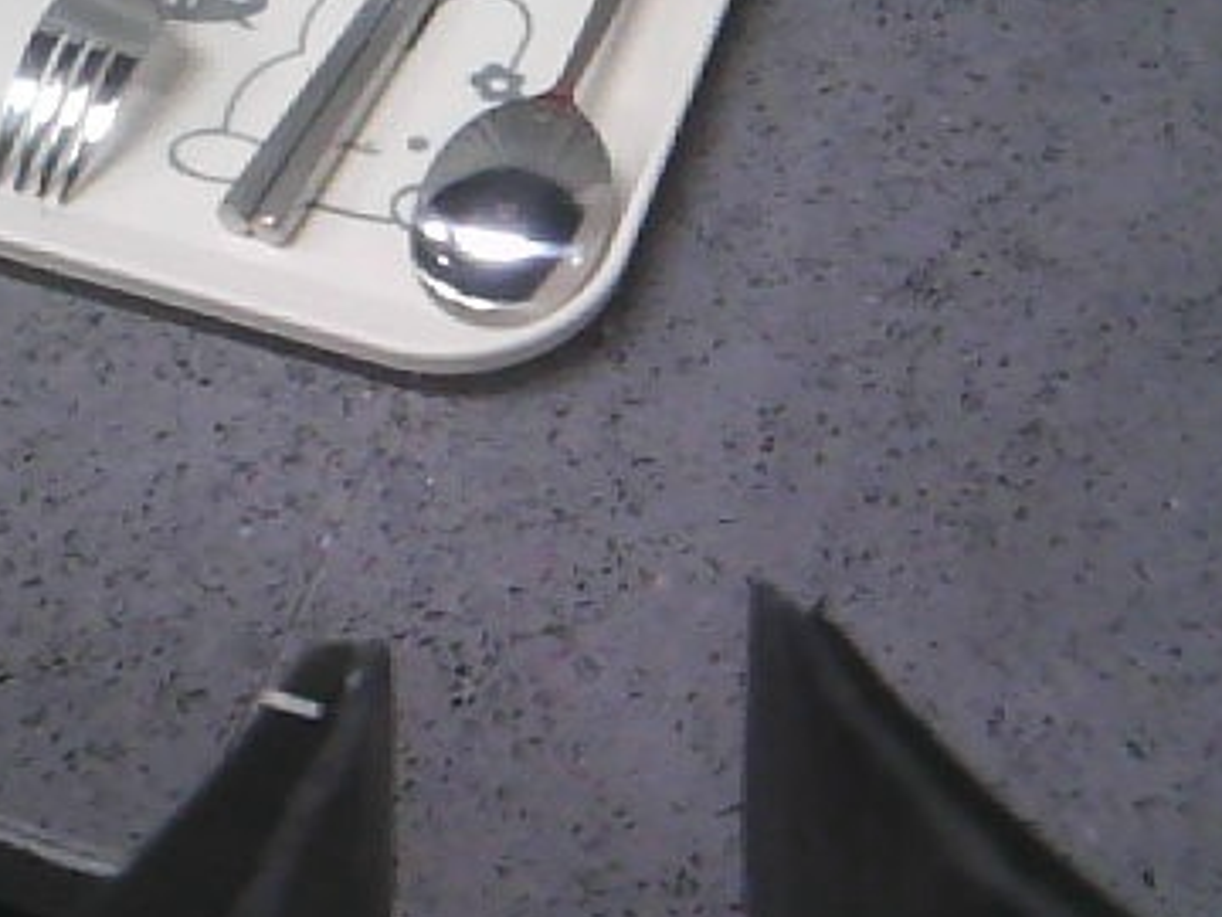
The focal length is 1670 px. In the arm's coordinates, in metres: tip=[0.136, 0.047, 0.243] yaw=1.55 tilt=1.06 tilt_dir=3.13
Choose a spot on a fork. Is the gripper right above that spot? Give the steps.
Fork: pixel (93, 35)
Spot straight below the gripper: below the image
Gap right in the image ~ -0.096 m
Gap up in the image ~ 0.206 m
Image right, in the arm's axes = (cos(yaw), sin(yaw)) = (cos(1.55), sin(1.55)) = (0.021, 1.000)
Image up, in the arm's axes = (-sin(yaw), cos(yaw)) = (-1.000, 0.021)
Move = gap right * image right + gap up * image up = -0.096 * (0.021, 1.000) + 0.206 * (-1.000, 0.021) = (-0.208, -0.092) m
New position = tip + move = (0.136, 0.047) + (-0.208, -0.092) = (-0.072, -0.045) m
Length of the move = sqrt((-0.208)**2 + (-0.092)**2) = 0.227 m
Lined up (within 0.02 m)? 0.227 >= 0.02, so no
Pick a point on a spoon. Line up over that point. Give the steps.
Spoon: pixel (514, 219)
Spot straight below the gripper: below the image
Gap right in the image ~ -0.013 m
Gap up in the image ~ 0.164 m
Image right, in the arm's axes = (cos(yaw), sin(yaw)) = (cos(1.55), sin(1.55)) = (0.021, 1.000)
Image up, in the arm's axes = (-sin(yaw), cos(yaw)) = (-1.000, 0.021)
Move = gap right * image right + gap up * image up = -0.013 * (0.021, 1.000) + 0.164 * (-1.000, 0.021) = (-0.164, -0.010) m
New position = tip + move = (0.136, 0.047) + (-0.164, -0.010) = (-0.028, 0.037) m
Length of the move = sqrt((-0.164)**2 + (-0.010)**2) = 0.164 m
Lined up already (within 0.02 m)? 0.164 >= 0.02, so no
